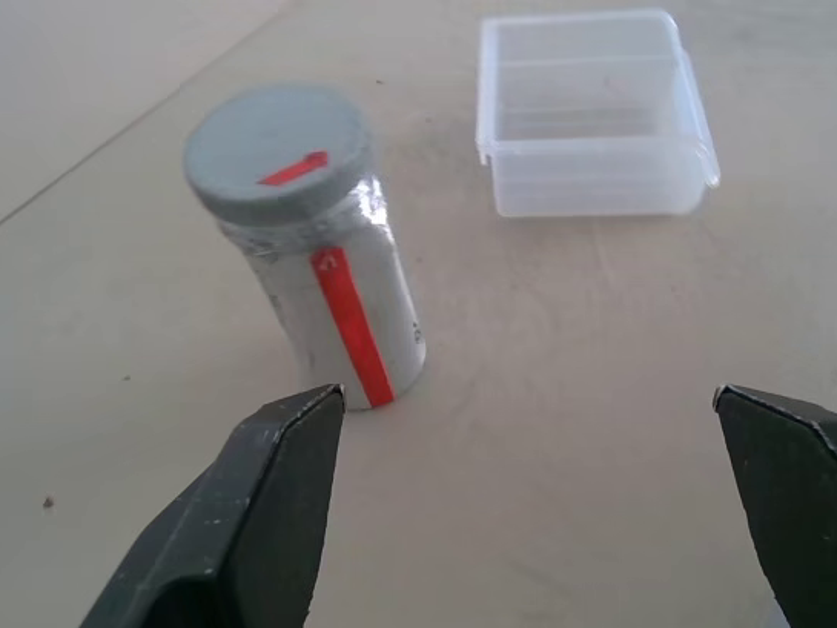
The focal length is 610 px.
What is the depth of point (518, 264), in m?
0.272
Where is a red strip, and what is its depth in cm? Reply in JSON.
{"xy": [329, 261], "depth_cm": 17.8}
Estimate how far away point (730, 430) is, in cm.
10.0
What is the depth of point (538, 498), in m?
0.212
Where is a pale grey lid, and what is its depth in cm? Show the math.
Location: (284, 149)
Endpoints: (197, 195), (360, 113)
Span in the image = sqrt((360 - 197)**2 + (195 - 113)**2) = 182 px
True span ~ 4.9 cm
Distance from the camera = focal length * true span / span in the image = 610 * 4.9 / 182 = 16.4 cm
